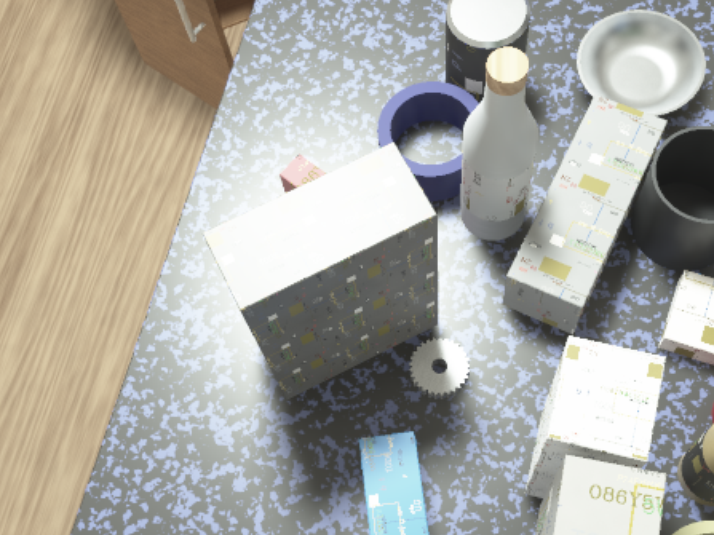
**Question:** What's the distance to the box at [582, 213] from the camera position? Roughly is fine. Say it as you would aloud.
**Answer:** Eighty-five centimetres.

**Question:** Looking from the camera, how much further away is the point at [56, 194] than the point at [636, 171]? Roughly is fine. Say it as you would aloud.
**Answer:** One hundred ten centimetres.

**Question:** What's the 3D distance the point at [636, 171] to the box at [582, 213]? Roughly is fine. Say it as you would aloud.
**Answer:** Six centimetres.

**Question:** closer to camera: the point at [537, 40] or the point at [411, 377]?
**Answer:** The point at [411, 377].

**Question:** Report the depth value at the point at [650, 19]. Roughly is fine. Say it as you would aloud.
**Answer:** Ninety-seven centimetres.

**Question:** Tell me how far into the scene the point at [705, 61] sits, measured from the camera. Roughly is fine. Say it as you would aloud.
**Answer:** Ninety-four centimetres.

**Question:** How long would a straight line from the point at [650, 19] to the point at [537, 40] be? Roughly is fine. Say it as you would aloud.
**Answer:** Eleven centimetres.

**Question:** Measure the straight-line distance from the point at [705, 61] to the point at [357, 155]. Roughly is fine. Say it as you would aloud.
**Answer:** Thirty-four centimetres.

